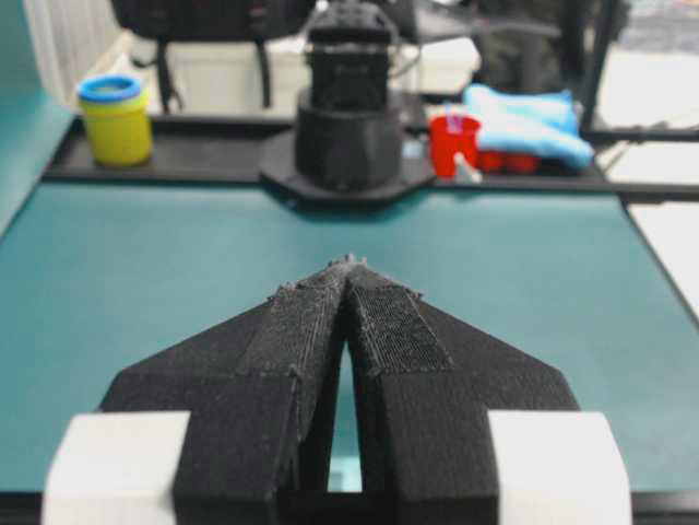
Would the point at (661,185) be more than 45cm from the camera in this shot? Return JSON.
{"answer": true}

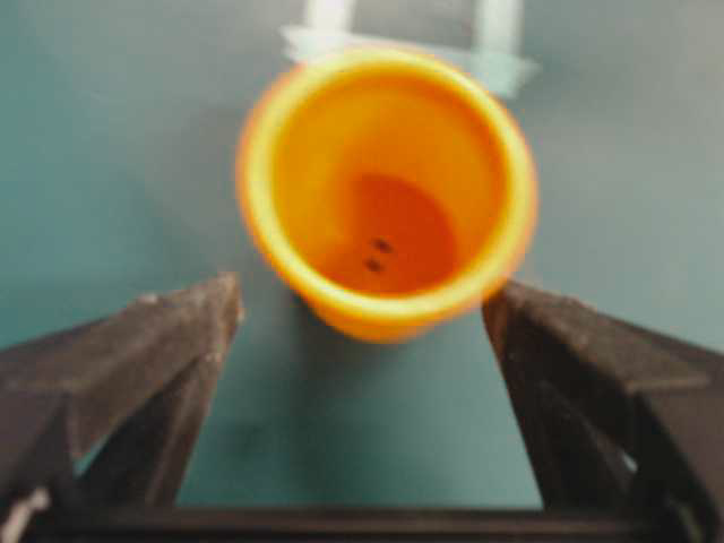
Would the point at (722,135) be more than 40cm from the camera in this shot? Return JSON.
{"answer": false}

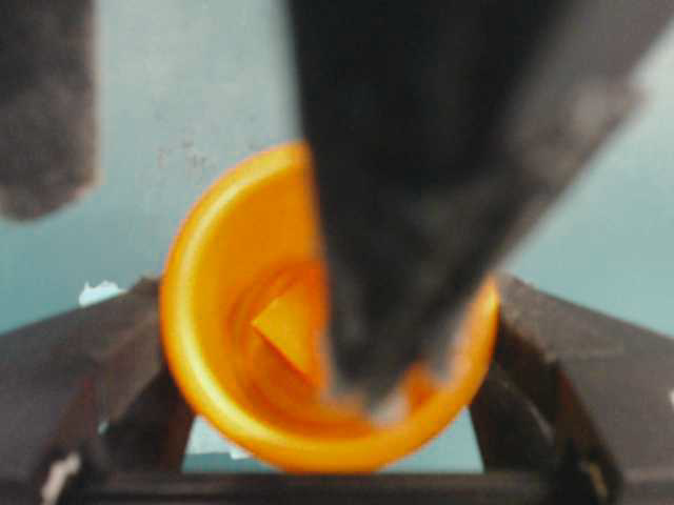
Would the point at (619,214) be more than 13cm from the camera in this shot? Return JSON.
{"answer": true}

